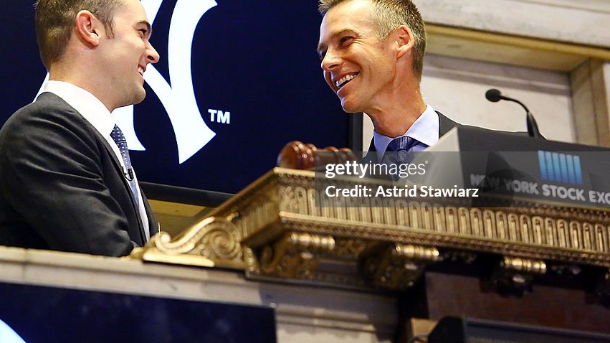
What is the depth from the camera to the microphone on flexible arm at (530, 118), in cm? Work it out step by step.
Opposite edges: (488, 89), (543, 137)
Actual span across the view ≈ 25.9 cm
Span in pixels = √((543 - 488)² + (137 - 89)²) = 73 px
Focal length ≈ 1210 px
Depth = focal length × actual span / span in pixels = 1210 × 25.9 / 73 = 429.3 cm
